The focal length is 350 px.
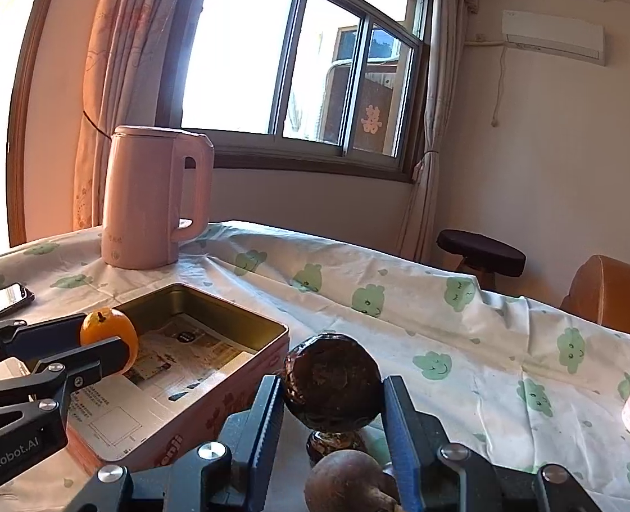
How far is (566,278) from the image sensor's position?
1.924 metres

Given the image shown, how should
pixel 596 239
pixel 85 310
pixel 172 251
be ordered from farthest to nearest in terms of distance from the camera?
pixel 596 239, pixel 172 251, pixel 85 310

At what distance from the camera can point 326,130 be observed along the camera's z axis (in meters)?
1.862

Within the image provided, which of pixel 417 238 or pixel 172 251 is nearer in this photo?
pixel 172 251

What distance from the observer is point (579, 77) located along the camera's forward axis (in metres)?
1.647

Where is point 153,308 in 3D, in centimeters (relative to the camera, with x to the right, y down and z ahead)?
(-16.8, 5.0, 32.6)

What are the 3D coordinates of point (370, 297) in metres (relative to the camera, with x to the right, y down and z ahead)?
(0.073, 0.055, 0.449)

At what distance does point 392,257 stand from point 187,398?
0.345 m

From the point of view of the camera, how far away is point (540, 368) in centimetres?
34.3

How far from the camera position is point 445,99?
2.102 meters

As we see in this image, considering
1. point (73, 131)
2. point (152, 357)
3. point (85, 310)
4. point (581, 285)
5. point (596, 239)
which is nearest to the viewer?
point (152, 357)

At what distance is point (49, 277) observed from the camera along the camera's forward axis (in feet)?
1.335

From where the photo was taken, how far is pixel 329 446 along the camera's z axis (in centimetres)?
20.4

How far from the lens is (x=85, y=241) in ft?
1.653

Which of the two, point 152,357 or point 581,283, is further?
point 581,283

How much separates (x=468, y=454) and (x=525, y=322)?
0.394m

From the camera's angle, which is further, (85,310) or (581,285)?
(581,285)

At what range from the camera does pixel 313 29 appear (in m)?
1.532

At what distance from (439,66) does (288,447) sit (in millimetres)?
2436

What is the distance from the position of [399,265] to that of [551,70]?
96.92 inches

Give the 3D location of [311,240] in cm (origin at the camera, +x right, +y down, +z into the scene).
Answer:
(-0.6, -2.4, 52.7)

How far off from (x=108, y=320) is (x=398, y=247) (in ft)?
7.935

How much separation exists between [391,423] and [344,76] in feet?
6.713
